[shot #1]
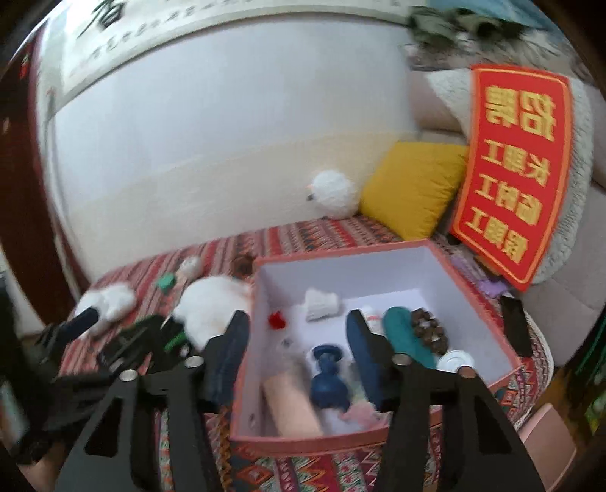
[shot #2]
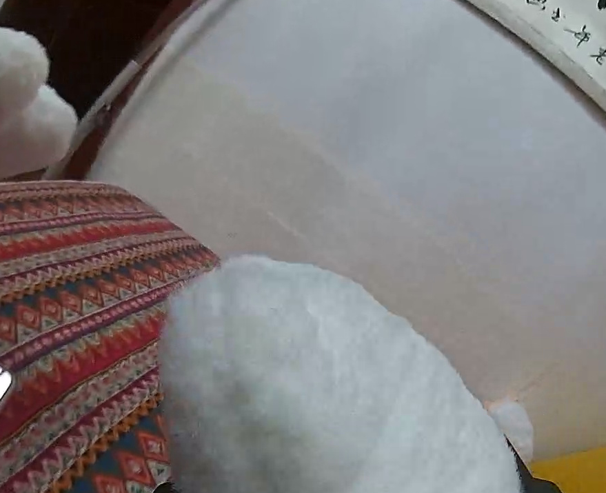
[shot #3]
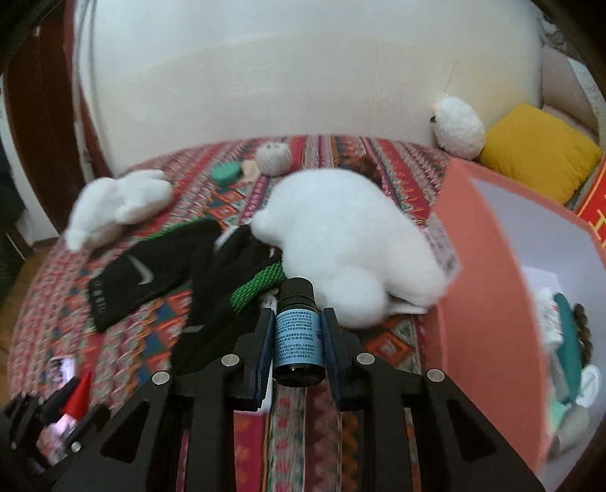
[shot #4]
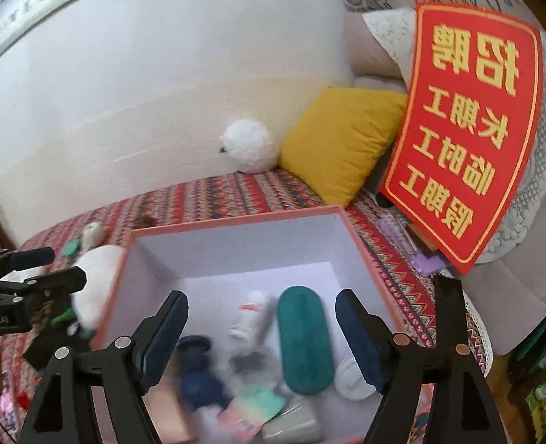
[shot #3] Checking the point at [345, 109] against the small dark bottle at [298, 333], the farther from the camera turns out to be the point at [345, 109].
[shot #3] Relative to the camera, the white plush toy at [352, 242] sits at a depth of 17.3 centimetres.
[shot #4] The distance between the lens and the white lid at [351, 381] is 23.0 centimetres.
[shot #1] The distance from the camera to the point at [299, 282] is 43.8 centimetres.
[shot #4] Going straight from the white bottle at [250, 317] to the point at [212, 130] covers 61.8 centimetres.
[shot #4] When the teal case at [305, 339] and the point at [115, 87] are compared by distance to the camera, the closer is the teal case at [305, 339].
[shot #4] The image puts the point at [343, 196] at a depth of 57.9 centimetres.
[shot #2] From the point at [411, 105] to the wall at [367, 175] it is 19.6 centimetres.
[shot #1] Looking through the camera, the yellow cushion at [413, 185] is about 62.4 centimetres away.
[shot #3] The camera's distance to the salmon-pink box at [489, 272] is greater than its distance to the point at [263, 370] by 4.1 centimetres.
